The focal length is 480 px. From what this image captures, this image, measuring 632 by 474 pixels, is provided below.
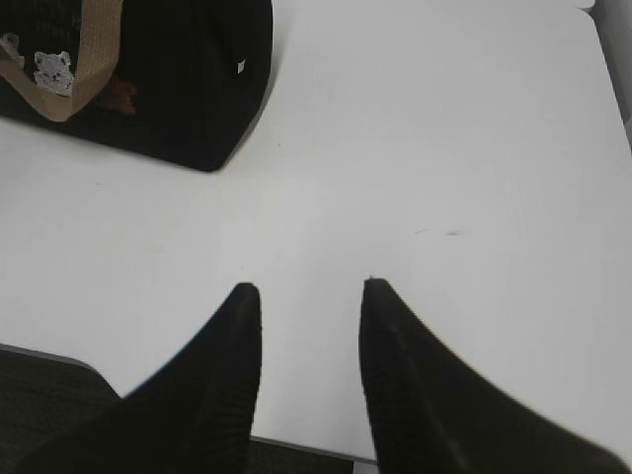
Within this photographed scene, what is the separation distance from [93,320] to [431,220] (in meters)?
0.269

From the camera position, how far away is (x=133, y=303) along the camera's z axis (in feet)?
1.146

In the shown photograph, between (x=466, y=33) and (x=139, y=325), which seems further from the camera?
(x=466, y=33)

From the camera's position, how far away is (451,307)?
14.41 inches

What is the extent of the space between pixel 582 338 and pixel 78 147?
1.416ft

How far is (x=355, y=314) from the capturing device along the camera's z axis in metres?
0.358

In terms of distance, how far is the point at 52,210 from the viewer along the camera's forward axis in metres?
0.385

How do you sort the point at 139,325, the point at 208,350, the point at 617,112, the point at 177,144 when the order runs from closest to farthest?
1. the point at 208,350
2. the point at 139,325
3. the point at 177,144
4. the point at 617,112

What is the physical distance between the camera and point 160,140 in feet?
1.314

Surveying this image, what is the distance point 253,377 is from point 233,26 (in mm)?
302

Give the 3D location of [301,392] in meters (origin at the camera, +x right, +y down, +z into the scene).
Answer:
(-0.011, 0.116, 0.325)

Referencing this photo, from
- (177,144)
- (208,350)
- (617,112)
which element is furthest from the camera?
(617,112)

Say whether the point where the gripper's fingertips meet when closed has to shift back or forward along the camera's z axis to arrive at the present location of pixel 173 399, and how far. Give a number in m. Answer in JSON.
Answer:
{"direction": "back", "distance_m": 0.051}

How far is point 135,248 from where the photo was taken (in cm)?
37.3

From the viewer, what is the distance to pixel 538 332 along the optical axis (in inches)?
14.22

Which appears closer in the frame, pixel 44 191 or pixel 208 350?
pixel 208 350

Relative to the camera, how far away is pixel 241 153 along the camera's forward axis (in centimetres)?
43.0

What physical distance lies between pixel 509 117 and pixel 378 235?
19.8cm

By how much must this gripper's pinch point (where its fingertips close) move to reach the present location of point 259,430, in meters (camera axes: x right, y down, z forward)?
(-0.036, 0.109, 0.189)

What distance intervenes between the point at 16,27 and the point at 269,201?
8.83 inches

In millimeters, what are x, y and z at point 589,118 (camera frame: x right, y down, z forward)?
(270, -101, 487)

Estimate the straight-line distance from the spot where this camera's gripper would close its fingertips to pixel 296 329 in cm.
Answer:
23.3

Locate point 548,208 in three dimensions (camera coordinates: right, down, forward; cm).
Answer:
(19.9, -0.9, 42.2)

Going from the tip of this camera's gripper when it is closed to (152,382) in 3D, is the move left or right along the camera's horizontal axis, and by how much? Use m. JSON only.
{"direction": "left", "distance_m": 0.024}

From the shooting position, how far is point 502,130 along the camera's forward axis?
0.468 metres

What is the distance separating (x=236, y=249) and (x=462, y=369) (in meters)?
0.310

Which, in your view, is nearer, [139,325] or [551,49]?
[139,325]
